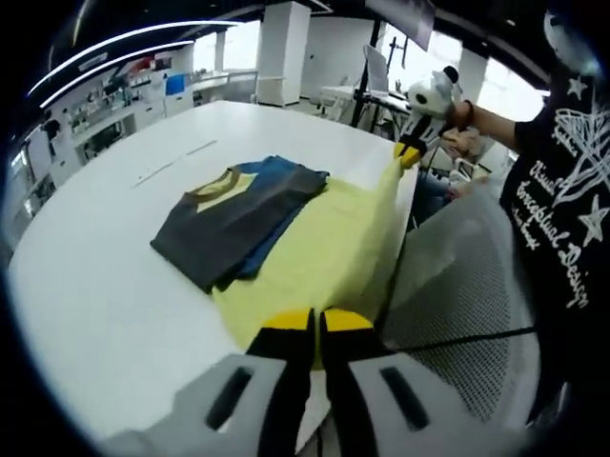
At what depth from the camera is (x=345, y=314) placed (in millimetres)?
102

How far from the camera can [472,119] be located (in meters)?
0.27

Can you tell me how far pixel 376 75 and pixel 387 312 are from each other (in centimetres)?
96.6

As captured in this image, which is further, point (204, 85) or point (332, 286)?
point (204, 85)

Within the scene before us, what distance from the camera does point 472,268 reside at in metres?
0.16

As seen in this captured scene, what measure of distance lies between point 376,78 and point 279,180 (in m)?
0.77

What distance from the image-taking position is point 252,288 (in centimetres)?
23.5

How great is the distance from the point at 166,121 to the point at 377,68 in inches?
42.48

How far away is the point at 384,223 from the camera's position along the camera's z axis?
0.17 meters

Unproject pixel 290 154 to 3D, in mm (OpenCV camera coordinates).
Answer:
(-62, -185, 504)

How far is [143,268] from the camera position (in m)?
0.22

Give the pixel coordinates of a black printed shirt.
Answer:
(563, 219)

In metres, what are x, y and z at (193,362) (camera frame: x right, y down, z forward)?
(-0.134, 0.153, 0.156)

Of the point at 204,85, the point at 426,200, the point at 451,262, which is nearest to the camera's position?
the point at 451,262

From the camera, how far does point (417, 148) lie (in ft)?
1.00

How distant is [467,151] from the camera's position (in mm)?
1323

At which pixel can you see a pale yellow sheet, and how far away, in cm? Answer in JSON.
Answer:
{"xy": [330, 253], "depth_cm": 29.1}

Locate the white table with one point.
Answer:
(106, 258)

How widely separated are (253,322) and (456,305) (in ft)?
0.70

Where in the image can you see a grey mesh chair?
[457, 295]

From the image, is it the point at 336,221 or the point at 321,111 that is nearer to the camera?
the point at 336,221
